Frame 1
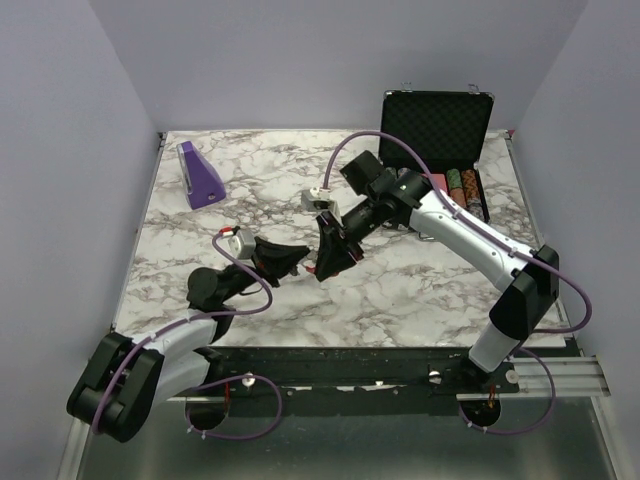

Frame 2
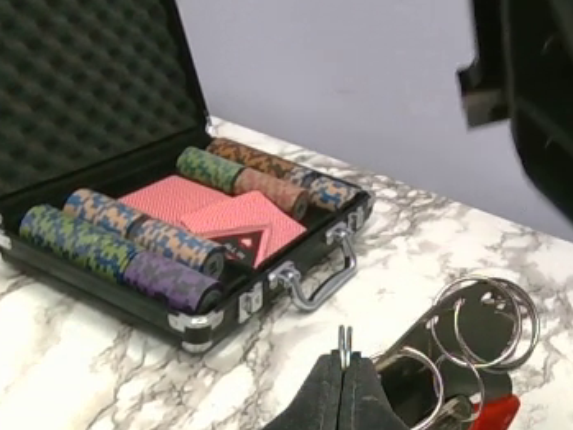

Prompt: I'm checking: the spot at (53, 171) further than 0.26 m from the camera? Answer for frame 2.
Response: Yes

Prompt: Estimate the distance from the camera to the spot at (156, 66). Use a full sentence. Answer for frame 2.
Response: Seen from the camera, the spot at (156, 66) lies at a depth of 0.724 m.

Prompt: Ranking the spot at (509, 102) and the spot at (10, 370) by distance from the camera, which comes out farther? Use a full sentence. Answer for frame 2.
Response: Checking the spot at (509, 102) against the spot at (10, 370), the farther from the camera turns out to be the spot at (10, 370).

